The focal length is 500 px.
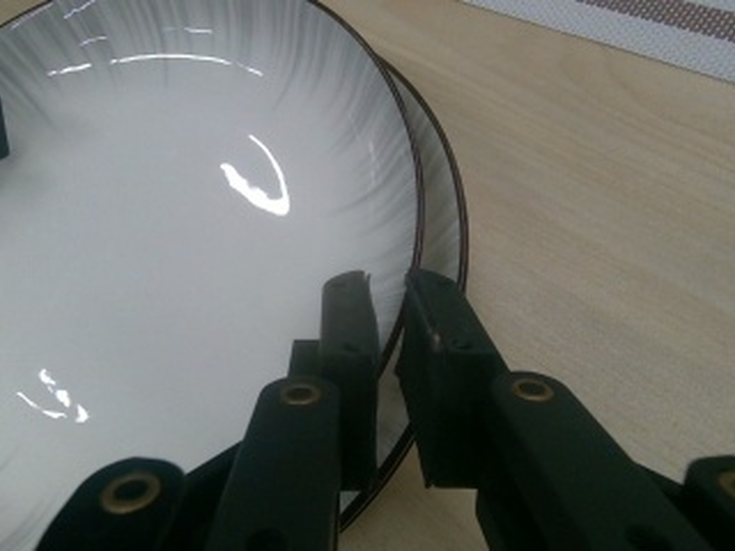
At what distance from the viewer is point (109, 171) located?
187 millimetres

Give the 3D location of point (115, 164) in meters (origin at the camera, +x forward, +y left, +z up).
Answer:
(0.187, 0.097, 0.043)

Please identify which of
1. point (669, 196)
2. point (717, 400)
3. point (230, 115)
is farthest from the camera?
point (230, 115)

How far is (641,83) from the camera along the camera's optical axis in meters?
0.170

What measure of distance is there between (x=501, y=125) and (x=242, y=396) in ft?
0.413

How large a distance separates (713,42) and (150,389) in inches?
8.57

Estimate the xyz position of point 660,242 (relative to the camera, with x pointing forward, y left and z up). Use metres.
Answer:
(0.150, -0.085, 0.010)

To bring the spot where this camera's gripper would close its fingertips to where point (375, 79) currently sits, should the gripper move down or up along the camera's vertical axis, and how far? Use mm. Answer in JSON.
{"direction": "up", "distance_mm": 64}

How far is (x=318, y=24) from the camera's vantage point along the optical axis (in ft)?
0.534

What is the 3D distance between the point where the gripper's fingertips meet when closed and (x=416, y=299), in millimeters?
21

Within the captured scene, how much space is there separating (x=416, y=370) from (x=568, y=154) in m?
0.113

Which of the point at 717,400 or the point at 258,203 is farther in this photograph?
the point at 258,203

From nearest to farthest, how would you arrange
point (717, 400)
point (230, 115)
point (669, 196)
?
1. point (717, 400)
2. point (669, 196)
3. point (230, 115)

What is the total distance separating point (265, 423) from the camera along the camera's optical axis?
0.062m

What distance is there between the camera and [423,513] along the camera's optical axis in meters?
0.138

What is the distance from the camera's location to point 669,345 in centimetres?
13.9

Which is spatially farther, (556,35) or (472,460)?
(556,35)

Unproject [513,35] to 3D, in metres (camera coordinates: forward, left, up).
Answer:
(0.190, -0.055, 0.090)

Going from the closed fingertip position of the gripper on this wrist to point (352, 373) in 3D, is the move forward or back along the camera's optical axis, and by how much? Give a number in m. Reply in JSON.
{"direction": "back", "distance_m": 0.037}

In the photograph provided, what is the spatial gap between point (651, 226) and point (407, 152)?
0.254ft

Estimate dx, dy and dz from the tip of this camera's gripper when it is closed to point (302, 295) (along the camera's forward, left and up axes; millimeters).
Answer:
(44, 23, 0)

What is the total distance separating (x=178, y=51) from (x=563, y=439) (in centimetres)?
18.6

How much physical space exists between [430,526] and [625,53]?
0.166 meters

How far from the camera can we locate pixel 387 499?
0.462 ft

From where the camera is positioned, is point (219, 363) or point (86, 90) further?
point (86, 90)

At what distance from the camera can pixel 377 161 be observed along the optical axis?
0.484ft

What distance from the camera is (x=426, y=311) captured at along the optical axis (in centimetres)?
8.8
